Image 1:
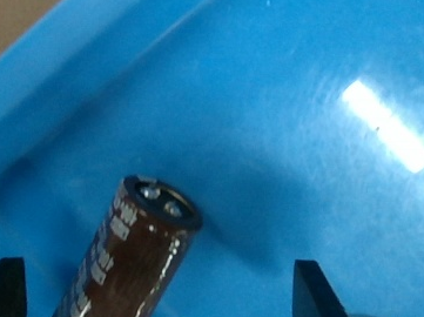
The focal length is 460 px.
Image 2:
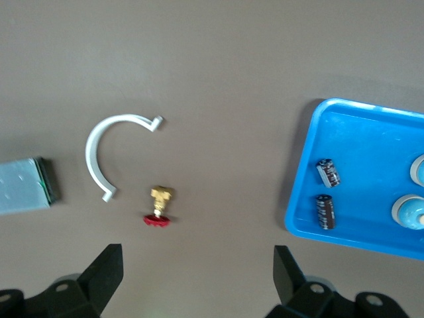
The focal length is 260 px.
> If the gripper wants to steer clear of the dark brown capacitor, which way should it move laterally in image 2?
left
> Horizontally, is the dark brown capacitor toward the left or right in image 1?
left
